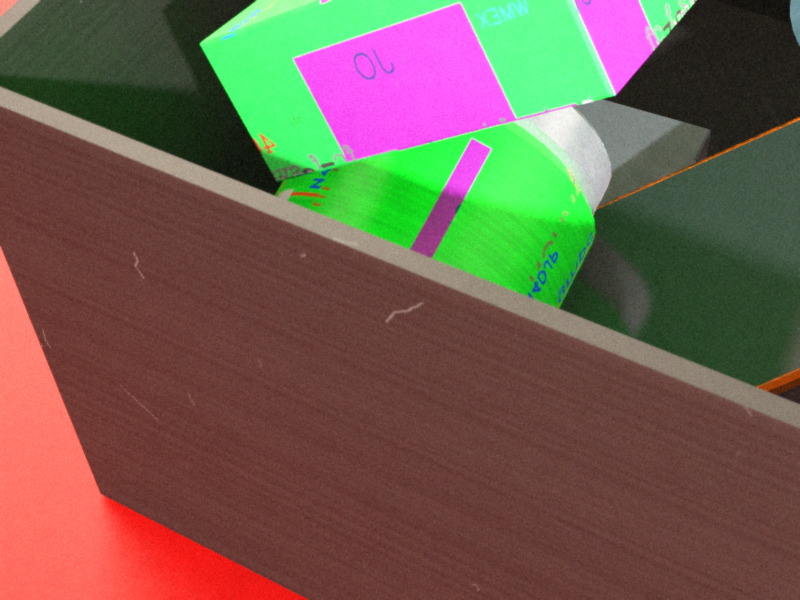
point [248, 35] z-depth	313 millimetres
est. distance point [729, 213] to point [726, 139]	100 millimetres
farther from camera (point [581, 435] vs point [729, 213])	Point [729, 213]
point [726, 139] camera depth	518 millimetres
